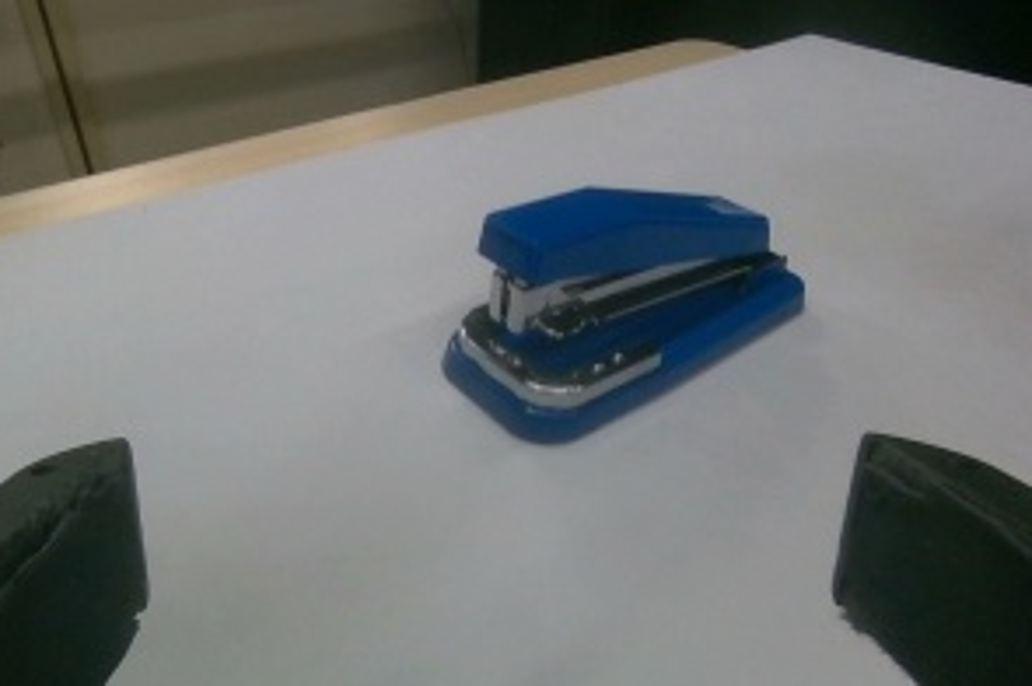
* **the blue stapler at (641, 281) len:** 0.111 m
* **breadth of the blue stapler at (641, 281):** 0.068 m
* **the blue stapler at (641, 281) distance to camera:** 0.241 m
